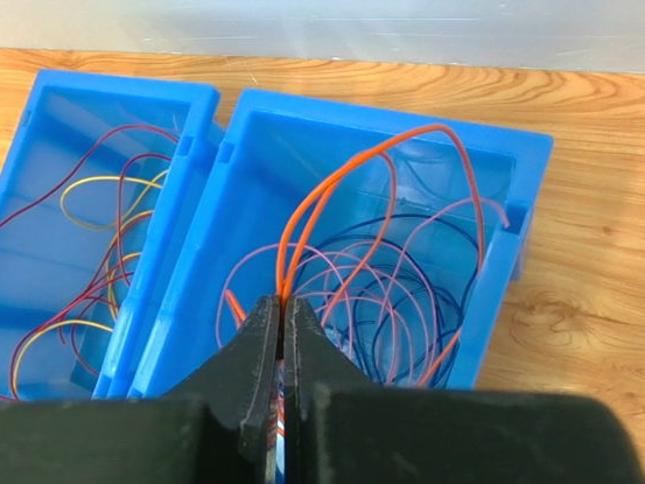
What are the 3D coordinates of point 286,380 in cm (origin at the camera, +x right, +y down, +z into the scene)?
(-0.6, 2.4, 8.5)

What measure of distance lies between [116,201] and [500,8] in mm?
307

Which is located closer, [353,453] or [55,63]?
[353,453]

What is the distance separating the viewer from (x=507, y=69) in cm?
33.5

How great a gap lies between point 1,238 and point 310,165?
21.4cm

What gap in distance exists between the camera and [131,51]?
1.517 ft

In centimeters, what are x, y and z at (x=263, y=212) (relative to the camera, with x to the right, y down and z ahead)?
(-3.6, -1.7, 29.5)

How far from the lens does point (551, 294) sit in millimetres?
296

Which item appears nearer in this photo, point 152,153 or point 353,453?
point 353,453

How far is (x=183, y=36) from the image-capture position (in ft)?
1.34

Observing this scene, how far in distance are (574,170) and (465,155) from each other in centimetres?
11.9

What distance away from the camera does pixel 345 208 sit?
0.34m

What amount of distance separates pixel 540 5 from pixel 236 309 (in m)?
0.23

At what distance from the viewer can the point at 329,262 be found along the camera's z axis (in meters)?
0.33

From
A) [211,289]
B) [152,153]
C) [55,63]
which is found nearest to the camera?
[211,289]

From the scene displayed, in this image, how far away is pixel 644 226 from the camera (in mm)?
288

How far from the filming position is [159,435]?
0.103 feet
